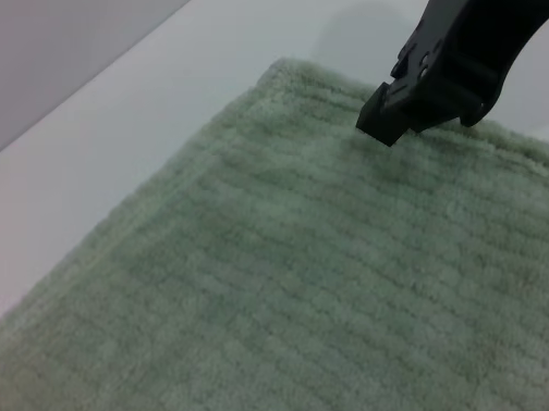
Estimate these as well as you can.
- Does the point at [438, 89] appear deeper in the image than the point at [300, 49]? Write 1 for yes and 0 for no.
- 0
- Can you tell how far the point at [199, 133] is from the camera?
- approximately 13.4 inches
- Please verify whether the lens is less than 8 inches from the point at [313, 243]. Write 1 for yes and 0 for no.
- 0
